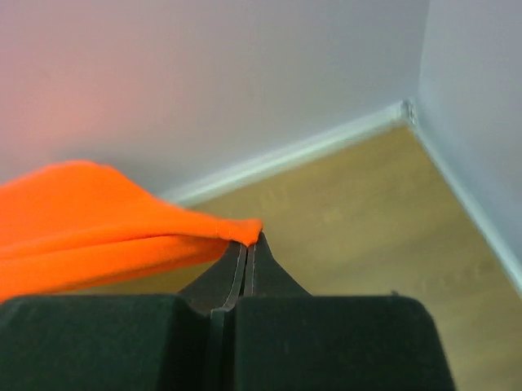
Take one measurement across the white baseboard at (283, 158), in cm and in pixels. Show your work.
Physical size ~ 4.5 cm
Endpoints: (280, 148), (287, 169)
Size in the image = sqrt((287 - 280)**2 + (169 - 148)**2) = 22 px
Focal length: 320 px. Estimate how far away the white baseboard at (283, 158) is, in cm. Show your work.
Depth = focal length * physical size / size in the image = 320 * 4.5 / 22 = 65.5 cm
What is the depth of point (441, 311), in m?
0.451
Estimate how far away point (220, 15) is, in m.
0.410
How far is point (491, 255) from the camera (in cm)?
46.8
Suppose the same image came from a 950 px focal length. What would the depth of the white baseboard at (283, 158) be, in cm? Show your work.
Depth = focal length * physical size / size in the image = 950 * 4.5 / 22 = 194.3 cm
